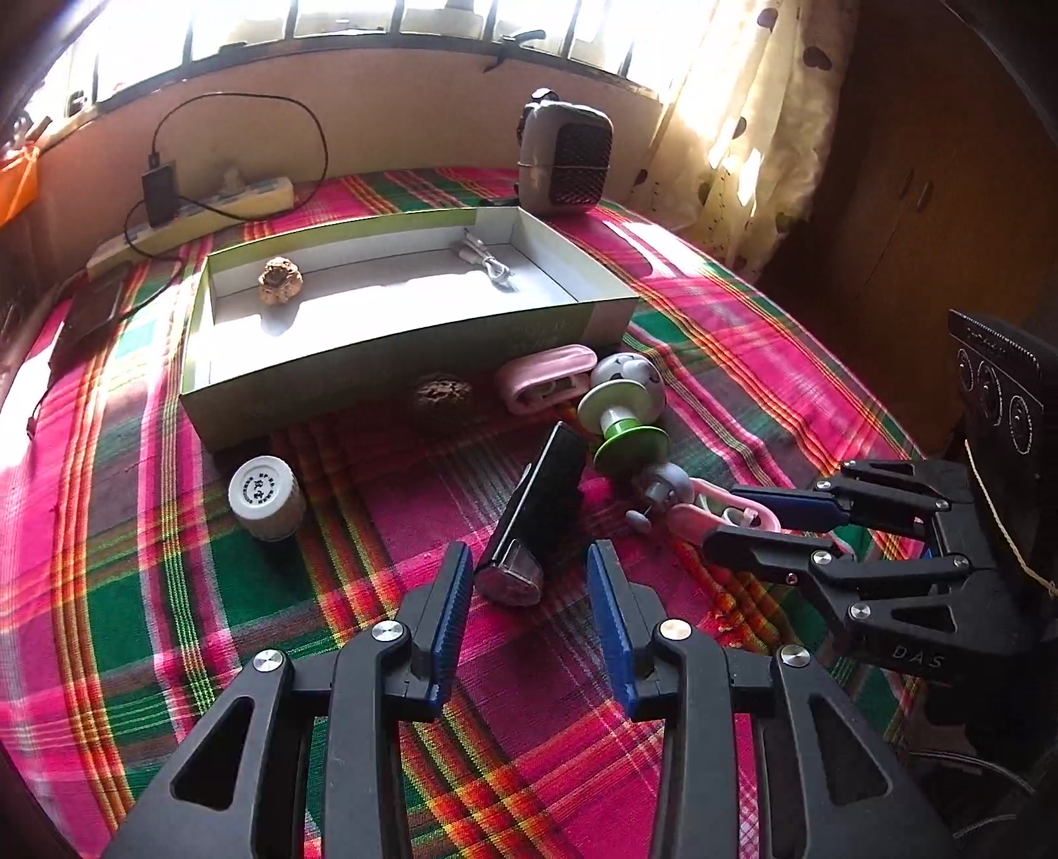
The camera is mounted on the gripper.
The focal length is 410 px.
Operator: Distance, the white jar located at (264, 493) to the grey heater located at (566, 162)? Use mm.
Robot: 398 mm
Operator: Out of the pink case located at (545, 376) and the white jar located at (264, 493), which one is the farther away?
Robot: the pink case
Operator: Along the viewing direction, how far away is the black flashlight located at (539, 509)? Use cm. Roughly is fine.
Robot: 13 cm
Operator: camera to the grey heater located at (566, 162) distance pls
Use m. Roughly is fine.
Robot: 0.34 m
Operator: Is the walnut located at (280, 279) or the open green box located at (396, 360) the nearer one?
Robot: the open green box
